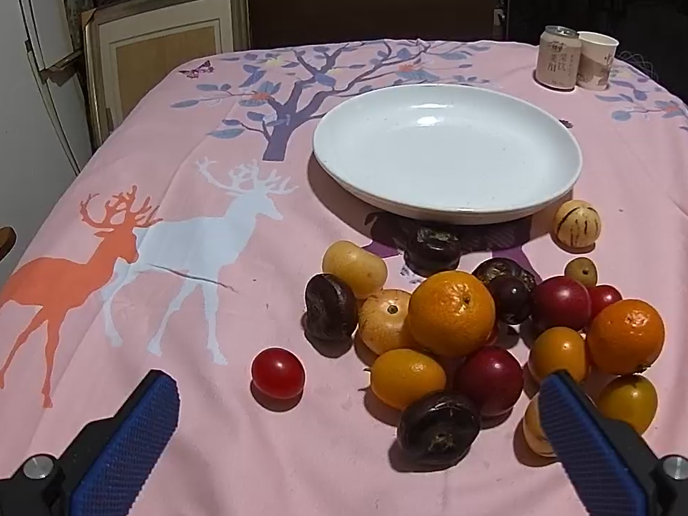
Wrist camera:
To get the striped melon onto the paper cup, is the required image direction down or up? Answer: Up
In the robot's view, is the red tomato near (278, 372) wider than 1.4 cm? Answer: Yes
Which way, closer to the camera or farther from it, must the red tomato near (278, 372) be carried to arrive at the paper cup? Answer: Farther
